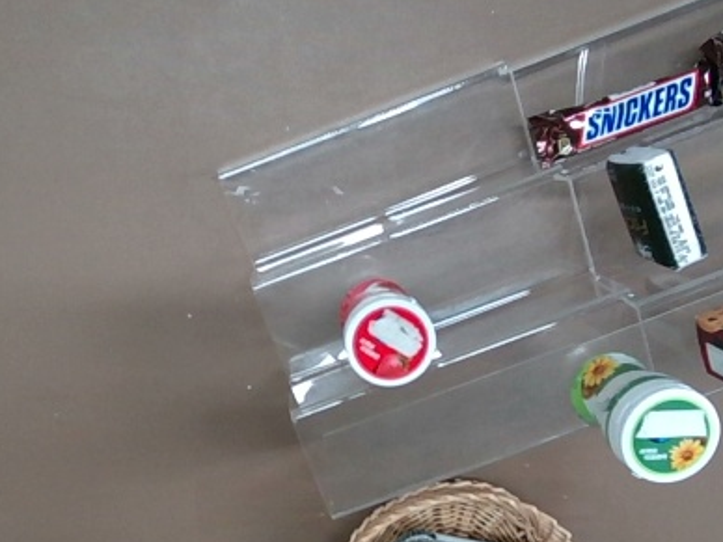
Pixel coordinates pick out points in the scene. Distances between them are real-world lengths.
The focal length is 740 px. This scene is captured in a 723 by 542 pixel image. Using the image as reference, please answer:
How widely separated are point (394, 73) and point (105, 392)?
339 mm

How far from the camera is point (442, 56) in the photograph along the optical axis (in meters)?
0.565

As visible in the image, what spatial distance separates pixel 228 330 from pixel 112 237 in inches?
4.54

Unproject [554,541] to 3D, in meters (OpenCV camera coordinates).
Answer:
(0.157, 0.220, 0.593)

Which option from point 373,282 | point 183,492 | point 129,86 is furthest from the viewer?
point 183,492

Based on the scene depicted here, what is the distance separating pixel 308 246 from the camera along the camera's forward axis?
0.576m

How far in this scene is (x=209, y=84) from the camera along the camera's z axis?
0.558 m

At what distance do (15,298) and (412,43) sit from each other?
0.362m

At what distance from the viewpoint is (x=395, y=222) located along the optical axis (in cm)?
57.5

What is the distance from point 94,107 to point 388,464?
1.111ft

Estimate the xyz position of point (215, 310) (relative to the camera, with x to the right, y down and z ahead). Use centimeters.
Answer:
(-11.7, 3.1, 58.6)

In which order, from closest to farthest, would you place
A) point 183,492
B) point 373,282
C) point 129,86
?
point 373,282, point 129,86, point 183,492

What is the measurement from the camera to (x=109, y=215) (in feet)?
1.869

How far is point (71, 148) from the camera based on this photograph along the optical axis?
559 mm

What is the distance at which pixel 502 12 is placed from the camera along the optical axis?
1.852ft

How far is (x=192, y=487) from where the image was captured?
1.993 feet

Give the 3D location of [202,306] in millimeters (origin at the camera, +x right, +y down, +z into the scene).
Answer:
(-127, 28, 586)

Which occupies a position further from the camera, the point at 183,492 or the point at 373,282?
the point at 183,492

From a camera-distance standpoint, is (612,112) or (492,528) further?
(492,528)

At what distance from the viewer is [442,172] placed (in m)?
0.575

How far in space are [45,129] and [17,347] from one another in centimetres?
17.3

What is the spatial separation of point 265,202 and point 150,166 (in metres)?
0.091

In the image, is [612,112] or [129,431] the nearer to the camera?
[612,112]
